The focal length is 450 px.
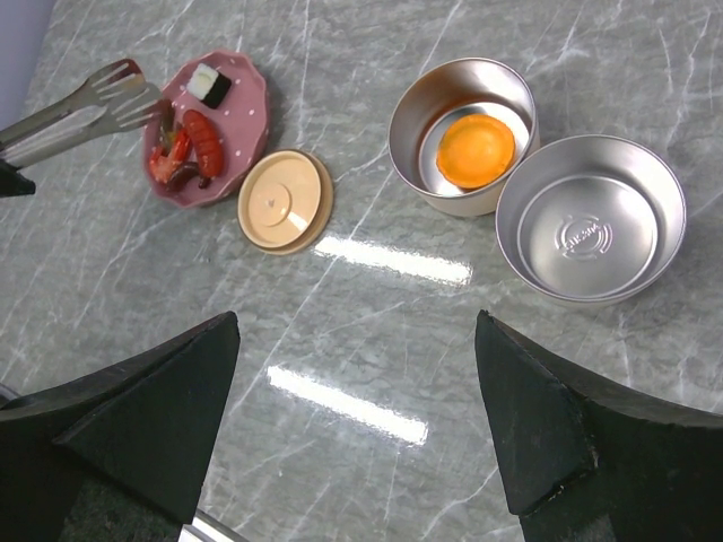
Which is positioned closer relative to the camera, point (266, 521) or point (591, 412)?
point (591, 412)

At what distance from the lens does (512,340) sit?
0.375 ft

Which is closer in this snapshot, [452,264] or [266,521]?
[452,264]

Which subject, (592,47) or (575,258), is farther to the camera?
(592,47)

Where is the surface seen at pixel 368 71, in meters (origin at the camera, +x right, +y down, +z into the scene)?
(-0.001, -0.206, 0.462)

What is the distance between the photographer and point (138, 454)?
0.09 m

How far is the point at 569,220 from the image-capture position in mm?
349

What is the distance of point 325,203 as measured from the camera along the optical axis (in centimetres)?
44.7

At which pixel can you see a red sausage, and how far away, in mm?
(205, 140), 499 mm

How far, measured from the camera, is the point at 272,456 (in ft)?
1.43

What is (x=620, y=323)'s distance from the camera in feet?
1.08

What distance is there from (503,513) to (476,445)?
0.172ft

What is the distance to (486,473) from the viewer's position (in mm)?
352

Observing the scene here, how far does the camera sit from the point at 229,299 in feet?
1.61

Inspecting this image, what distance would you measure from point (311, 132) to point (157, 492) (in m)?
0.43

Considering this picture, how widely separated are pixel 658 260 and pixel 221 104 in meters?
0.48

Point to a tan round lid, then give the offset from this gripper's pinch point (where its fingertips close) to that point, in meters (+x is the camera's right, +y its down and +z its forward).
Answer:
[285,200], offset (-0.083, -0.090, 0.316)

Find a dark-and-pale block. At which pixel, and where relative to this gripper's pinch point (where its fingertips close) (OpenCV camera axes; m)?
(209, 82), offset (-0.182, -0.235, 0.365)

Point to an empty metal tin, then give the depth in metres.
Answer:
[590, 232], 0.342 metres

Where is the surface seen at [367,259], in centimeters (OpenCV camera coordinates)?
(-0.2, -0.9, 42.7)

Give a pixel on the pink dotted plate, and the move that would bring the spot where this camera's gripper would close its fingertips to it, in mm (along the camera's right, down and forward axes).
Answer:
(243, 113), offset (-141, -199, 364)

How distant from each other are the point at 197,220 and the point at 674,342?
1.608ft
